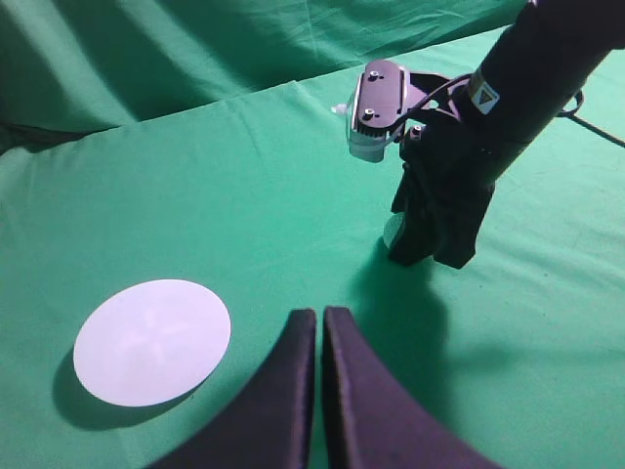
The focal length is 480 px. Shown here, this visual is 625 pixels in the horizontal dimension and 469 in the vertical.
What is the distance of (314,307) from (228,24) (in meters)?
0.489

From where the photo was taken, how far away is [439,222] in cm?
33.6

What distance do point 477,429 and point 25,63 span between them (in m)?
0.660

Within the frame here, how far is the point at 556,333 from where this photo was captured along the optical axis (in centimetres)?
35.1

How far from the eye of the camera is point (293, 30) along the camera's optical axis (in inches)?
29.41

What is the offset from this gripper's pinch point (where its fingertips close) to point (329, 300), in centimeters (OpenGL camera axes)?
(1.2, -3.7, -28.3)

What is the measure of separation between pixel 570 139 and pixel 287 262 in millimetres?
348

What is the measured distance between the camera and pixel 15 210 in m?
0.572

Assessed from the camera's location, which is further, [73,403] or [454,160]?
[73,403]

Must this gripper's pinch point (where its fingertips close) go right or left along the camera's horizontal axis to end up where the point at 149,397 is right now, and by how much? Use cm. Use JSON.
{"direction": "left", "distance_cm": 11.9}

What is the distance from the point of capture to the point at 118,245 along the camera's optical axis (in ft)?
1.629

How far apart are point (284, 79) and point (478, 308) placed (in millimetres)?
536

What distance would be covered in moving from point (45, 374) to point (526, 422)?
1.158ft

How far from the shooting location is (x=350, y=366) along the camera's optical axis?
0.289ft

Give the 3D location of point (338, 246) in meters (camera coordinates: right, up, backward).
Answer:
(0.024, -0.027, -0.453)

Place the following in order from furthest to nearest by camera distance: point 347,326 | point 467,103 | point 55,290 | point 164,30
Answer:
point 164,30 → point 55,290 → point 467,103 → point 347,326

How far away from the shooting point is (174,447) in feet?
1.062

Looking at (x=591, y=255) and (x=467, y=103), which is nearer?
(x=467, y=103)

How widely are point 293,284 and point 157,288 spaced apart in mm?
120

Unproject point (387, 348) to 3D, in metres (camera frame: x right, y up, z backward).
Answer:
(0.056, -0.097, -0.360)

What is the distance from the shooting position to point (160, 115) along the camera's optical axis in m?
0.750

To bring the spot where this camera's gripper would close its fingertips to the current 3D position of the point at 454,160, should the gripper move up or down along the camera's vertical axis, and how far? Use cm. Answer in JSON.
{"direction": "up", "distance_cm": 6.8}

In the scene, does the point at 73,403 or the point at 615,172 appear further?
the point at 615,172

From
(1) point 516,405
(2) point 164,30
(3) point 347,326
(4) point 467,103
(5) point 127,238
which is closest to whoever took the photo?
(3) point 347,326

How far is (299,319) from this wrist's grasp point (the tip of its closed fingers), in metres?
0.016

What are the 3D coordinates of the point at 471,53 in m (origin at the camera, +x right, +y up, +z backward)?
(0.248, 0.258, -0.756)

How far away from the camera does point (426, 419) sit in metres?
0.073
